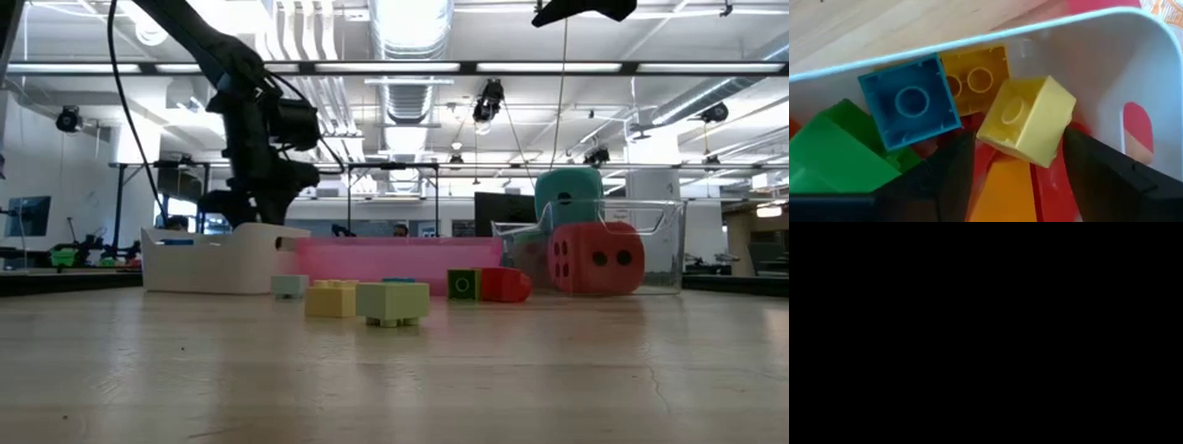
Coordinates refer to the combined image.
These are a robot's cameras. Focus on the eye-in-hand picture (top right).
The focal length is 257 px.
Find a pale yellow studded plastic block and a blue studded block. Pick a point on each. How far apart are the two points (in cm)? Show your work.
Pale yellow studded plastic block: at (1026, 120), depth ≈ 9.9 cm
Blue studded block: at (910, 101), depth ≈ 10.7 cm
Difference in the image plane ≈ 4.8 cm
Depth difference = 10.7 - 9.9 = 0.8 cm
Straight-line distance = sqrt(difference in the image plane^2 + depth difference^2) = sqrt(4.8^2 + 0.8^2) = 4.9 cm
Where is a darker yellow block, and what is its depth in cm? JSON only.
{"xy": [973, 77], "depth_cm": 12.9}
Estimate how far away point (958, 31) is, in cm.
14.9
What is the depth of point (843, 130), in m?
0.090
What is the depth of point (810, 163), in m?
0.088
